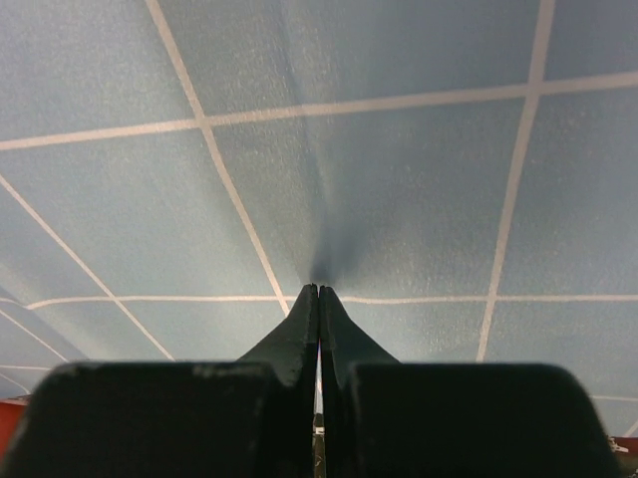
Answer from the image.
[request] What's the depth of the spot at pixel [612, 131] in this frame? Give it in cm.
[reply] Roughly 9.4 centimetres.
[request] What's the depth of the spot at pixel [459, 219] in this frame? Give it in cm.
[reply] Roughly 12.0 centimetres.
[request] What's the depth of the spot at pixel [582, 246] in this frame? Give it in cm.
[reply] Roughly 12.1 centimetres.
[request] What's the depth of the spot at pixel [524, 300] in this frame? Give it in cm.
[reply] Roughly 14.4 centimetres.
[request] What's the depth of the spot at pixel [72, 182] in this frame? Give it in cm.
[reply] Roughly 13.2 centimetres.
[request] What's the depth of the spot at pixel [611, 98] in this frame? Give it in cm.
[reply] Roughly 8.8 centimetres.
